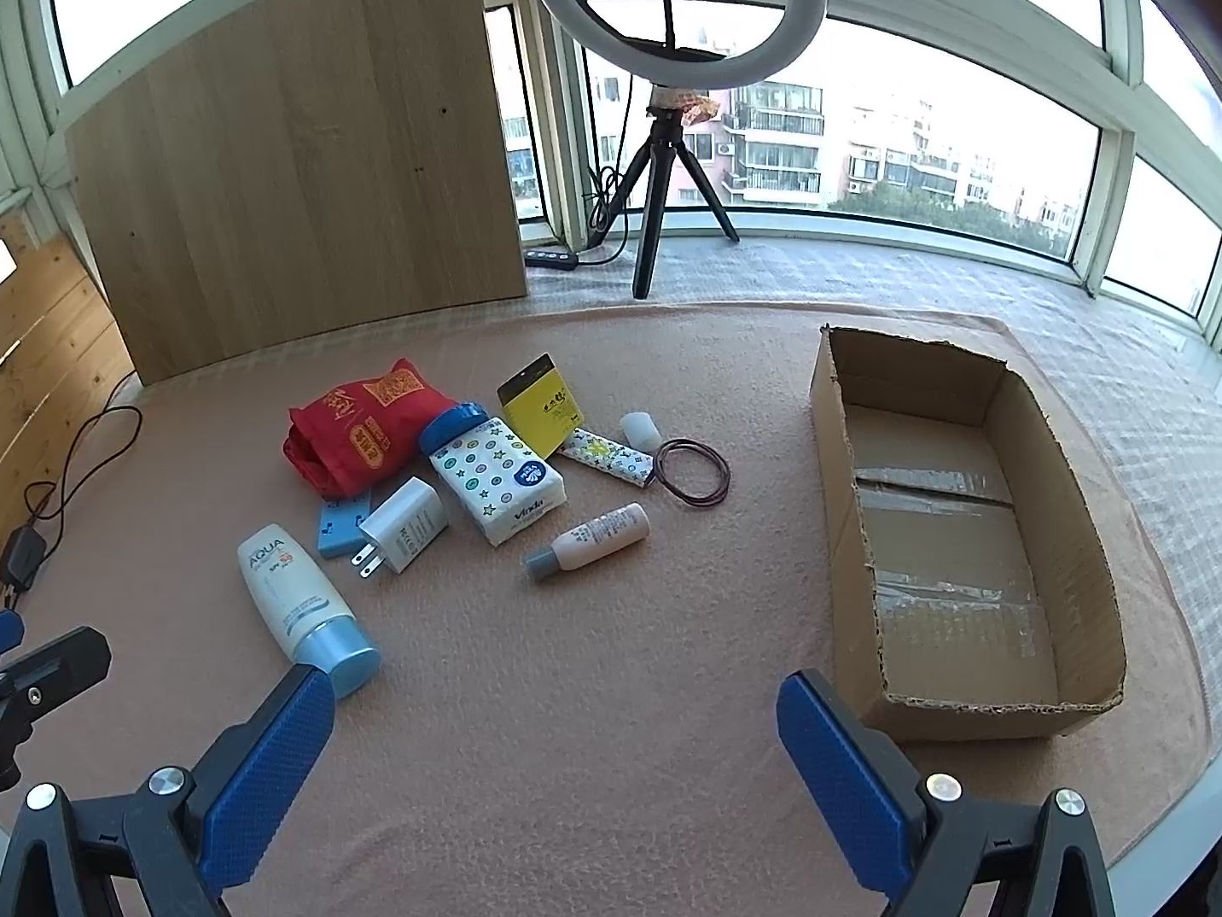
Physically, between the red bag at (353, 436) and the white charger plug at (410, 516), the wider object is the red bag.
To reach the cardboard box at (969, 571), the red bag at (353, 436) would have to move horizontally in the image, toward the right.
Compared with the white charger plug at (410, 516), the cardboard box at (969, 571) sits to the right in the photo.
